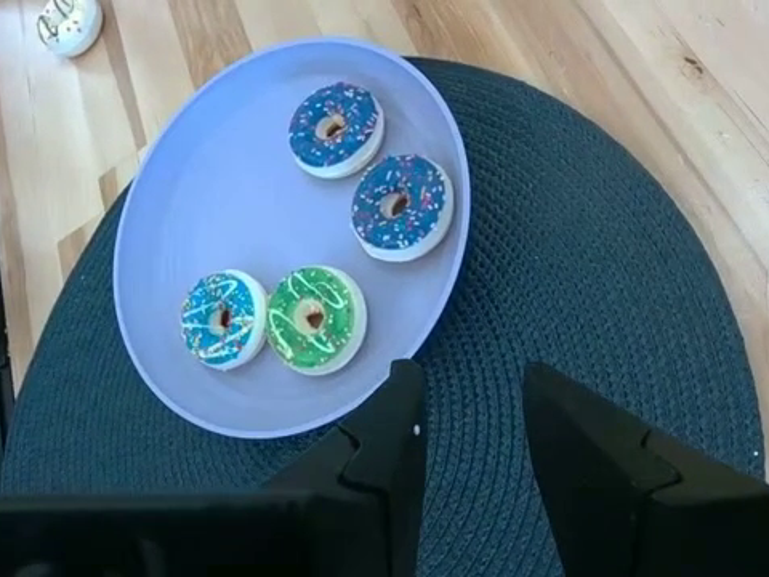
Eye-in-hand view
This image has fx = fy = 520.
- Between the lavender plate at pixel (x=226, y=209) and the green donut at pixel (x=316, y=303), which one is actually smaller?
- The green donut.
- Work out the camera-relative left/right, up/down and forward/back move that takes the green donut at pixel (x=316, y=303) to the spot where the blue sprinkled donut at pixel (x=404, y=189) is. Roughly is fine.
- 40 mm to the right / 50 mm up / 5 mm back.
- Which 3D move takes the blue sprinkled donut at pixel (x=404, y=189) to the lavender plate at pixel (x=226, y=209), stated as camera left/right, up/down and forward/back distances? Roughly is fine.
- 98 mm to the left / 0 mm down / 52 mm forward.
